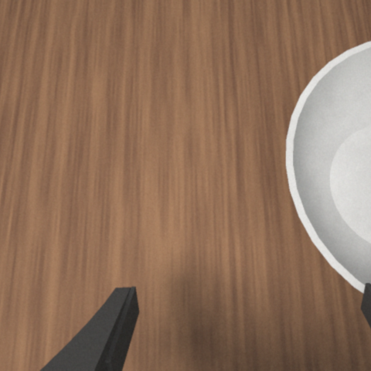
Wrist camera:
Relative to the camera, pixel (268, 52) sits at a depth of 8 inches.
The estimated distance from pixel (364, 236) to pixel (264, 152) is 3 inches.
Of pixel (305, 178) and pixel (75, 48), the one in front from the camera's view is pixel (305, 178).
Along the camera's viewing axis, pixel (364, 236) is 6 inches out.
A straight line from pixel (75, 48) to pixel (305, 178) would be 6 inches long.
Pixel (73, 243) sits 7 inches from the camera.
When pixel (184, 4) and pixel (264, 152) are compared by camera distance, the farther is pixel (184, 4).
